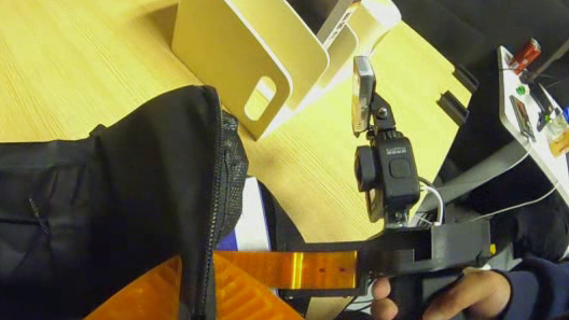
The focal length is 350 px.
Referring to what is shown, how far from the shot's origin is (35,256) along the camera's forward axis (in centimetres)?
23.7

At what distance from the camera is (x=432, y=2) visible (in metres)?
1.068

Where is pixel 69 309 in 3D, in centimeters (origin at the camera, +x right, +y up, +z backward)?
(-17.2, -15.4, -22.8)

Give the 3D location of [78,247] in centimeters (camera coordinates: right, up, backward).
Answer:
(-17.8, -9.4, -25.8)

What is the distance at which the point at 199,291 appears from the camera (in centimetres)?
10.9

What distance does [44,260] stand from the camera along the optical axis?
0.240m

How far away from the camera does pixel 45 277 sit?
0.233 m

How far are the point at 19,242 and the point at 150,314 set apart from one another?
24.3 centimetres

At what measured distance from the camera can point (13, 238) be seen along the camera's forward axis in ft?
0.766

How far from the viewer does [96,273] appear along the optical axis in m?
0.254

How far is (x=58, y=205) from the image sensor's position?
26.2 cm

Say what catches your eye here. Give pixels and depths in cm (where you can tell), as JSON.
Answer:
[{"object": "black schoolbag", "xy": [67, 207], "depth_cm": 26.5}, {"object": "cream bookshelf", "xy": [239, 25]}, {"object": "wooden table", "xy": [24, 45]}]
